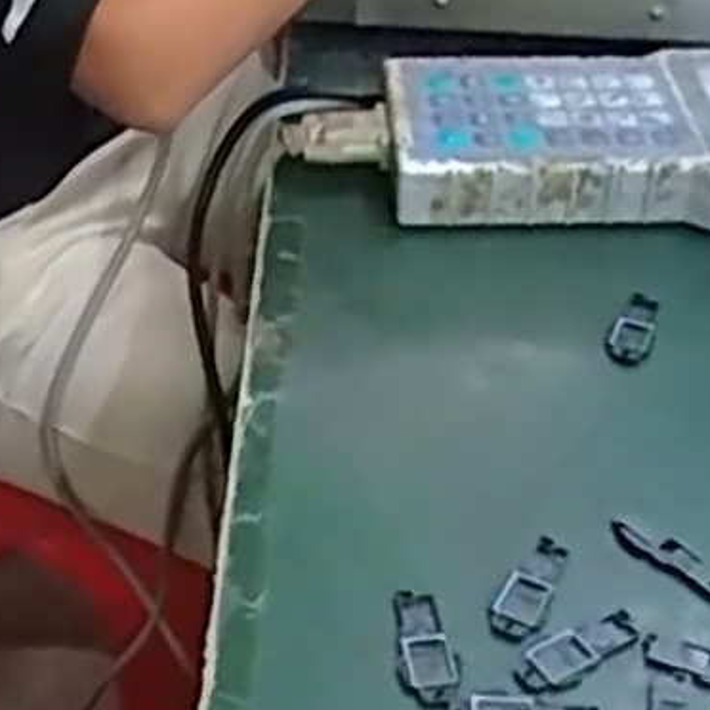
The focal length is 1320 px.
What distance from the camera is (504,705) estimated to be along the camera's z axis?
1.167 feet

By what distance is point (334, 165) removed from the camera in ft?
1.807

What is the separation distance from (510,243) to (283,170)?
9.7cm

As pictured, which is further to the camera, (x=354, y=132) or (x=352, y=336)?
(x=354, y=132)

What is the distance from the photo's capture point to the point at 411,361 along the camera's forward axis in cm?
47.9

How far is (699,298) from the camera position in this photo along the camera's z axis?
0.518 m

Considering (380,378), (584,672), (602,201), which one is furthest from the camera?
(602,201)

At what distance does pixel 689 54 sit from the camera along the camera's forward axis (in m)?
0.590

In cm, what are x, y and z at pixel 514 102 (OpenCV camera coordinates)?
(6.6, -10.5, 55.7)

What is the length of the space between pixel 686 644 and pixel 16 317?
455mm

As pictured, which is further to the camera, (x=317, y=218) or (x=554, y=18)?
(x=554, y=18)

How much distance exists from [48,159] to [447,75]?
190 mm

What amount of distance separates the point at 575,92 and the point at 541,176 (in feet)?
0.200

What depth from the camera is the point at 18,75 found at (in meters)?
0.592

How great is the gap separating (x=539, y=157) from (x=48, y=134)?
230 mm

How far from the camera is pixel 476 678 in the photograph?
36.3 centimetres

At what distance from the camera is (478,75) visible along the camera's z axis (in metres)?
0.571

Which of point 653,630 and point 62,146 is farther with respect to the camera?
point 62,146

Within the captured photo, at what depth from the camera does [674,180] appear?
0.526m

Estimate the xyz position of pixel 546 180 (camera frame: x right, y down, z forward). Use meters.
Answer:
(0.075, -0.068, 0.521)

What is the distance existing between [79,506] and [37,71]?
0.870 ft

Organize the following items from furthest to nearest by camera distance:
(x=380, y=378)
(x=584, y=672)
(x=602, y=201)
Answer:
(x=602, y=201) > (x=380, y=378) > (x=584, y=672)

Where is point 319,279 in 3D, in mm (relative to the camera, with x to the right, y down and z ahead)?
(-13, -29, 508)
